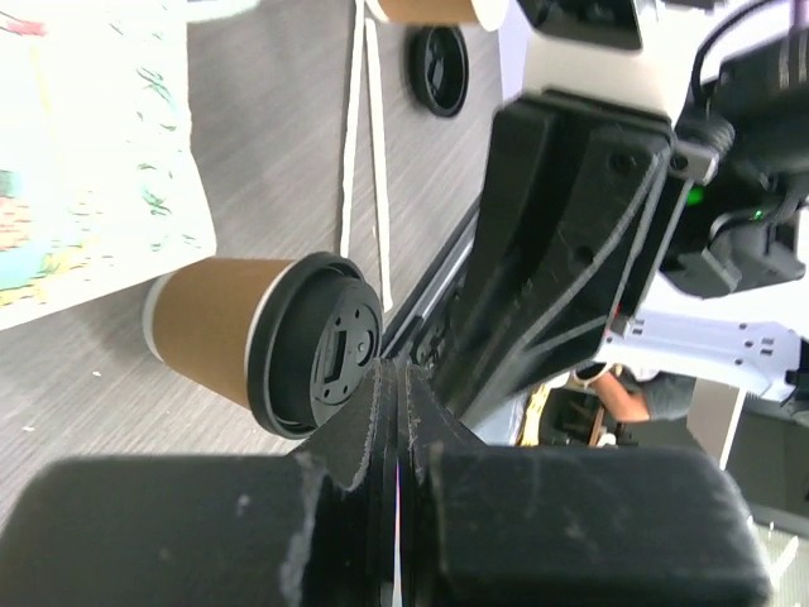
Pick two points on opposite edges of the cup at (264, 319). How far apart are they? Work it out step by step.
True size ≈ 7.4 cm
Edge pixels: (218, 392), (305, 257)
Apparent size = sqrt((305 - 218)^2 + (392 - 257)^2) = 161 px
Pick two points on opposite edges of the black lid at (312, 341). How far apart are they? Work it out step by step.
True size ≈ 8.5 cm
Edge pixels: (260, 423), (358, 270)
Apparent size = sqrt((358 - 260)^2 + (423 - 270)^2) = 182 px
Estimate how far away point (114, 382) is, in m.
0.245
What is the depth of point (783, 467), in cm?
416.1
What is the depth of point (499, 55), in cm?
63.3
